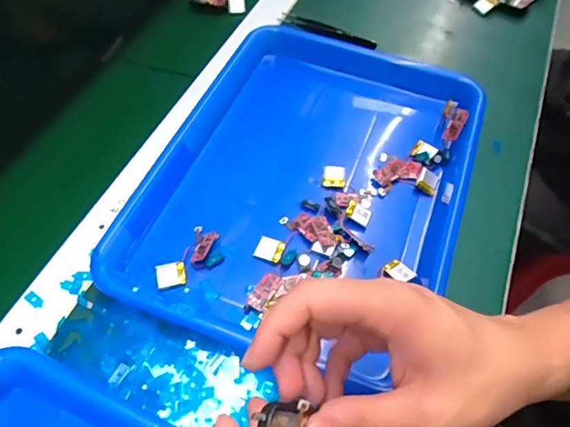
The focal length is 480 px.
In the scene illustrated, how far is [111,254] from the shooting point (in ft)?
1.158

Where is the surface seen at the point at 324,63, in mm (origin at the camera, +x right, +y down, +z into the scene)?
(41, -157, 500)

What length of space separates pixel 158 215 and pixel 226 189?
65 millimetres

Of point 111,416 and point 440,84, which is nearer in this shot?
point 111,416

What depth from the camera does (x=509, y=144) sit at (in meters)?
0.458

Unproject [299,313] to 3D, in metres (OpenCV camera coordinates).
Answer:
(0.007, 0.046, 0.222)

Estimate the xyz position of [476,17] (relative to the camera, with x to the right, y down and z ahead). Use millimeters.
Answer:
(231, -236, 578)

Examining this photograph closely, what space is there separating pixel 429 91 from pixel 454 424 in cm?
34.9

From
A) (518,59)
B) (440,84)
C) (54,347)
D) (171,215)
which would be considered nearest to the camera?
(54,347)

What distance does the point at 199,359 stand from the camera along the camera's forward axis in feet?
1.101

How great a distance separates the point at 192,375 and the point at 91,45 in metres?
1.071

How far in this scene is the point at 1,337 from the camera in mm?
343

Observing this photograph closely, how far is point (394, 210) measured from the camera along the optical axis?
0.414m

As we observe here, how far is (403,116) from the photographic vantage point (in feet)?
1.542

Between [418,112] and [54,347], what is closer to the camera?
[54,347]

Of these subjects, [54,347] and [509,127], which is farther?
[509,127]

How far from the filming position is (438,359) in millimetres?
214

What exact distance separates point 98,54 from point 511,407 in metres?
1.221

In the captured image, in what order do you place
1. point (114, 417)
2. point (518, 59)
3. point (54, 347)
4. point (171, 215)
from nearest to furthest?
point (114, 417)
point (54, 347)
point (171, 215)
point (518, 59)

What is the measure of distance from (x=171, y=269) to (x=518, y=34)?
48.5 cm

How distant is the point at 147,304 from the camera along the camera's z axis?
0.332 m

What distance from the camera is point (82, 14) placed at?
3.653 ft

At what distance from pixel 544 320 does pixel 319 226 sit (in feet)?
0.573
